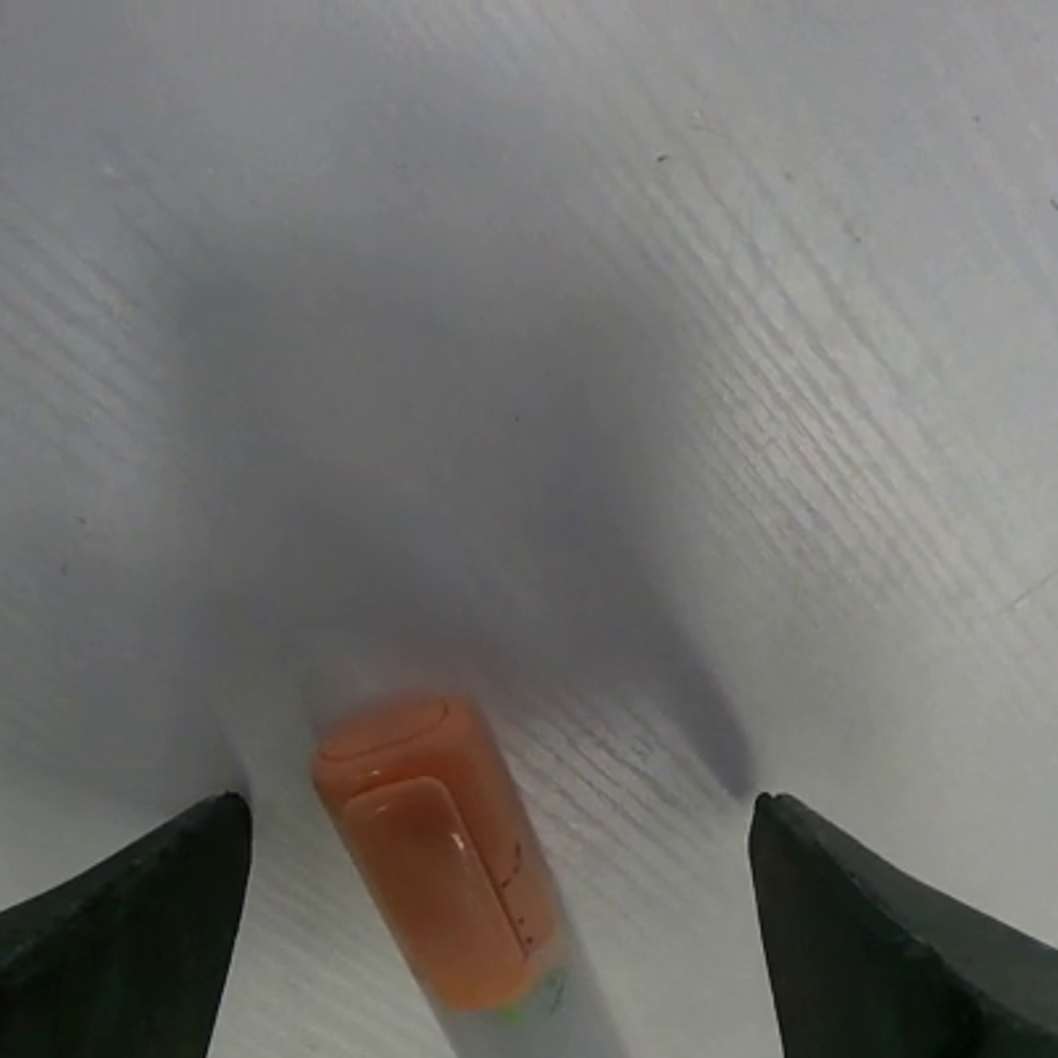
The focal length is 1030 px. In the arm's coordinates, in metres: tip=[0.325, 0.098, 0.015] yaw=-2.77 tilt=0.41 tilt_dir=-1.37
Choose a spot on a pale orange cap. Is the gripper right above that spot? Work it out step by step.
Pale orange cap: at (419, 790)
Spot straight below the gripper: (505, 809)
Error right in the image ≈ -0.012 m
Error up in the image ≈ 0.010 m
Image right, in the arm's axes = (cos(yaw), sin(yaw)) = (cos(-2.77), sin(-2.77)) = (-0.932, -0.363)
Image up, in the arm's axes = (-sin(yaw), cos(yaw)) = (0.363, -0.932)
Move = error right · image right + error up · image up = -0.012 · (-0.932, -0.363) + 0.010 · (0.363, -0.932) = (0.015, -0.005) m
Target = tip + move = (0.325, 0.098) + (0.015, -0.005) = (0.340, 0.093) m
Length of the move = √(0.015² + (-0.005)²) = 0.016 m
Lined up (within 0.02 m)? 0.016 < 0.02, so yes
